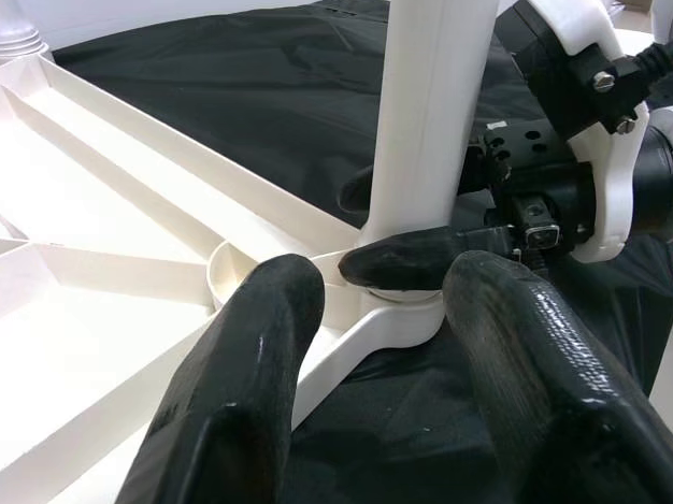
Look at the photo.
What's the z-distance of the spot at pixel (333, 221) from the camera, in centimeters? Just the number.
22.4

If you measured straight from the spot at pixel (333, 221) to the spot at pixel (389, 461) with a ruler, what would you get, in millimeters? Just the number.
113

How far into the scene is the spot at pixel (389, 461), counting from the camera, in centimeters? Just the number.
18.3

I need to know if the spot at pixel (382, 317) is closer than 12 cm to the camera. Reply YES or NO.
NO

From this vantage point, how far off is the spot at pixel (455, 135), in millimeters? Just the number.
158

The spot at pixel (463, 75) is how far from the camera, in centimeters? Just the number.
14.5

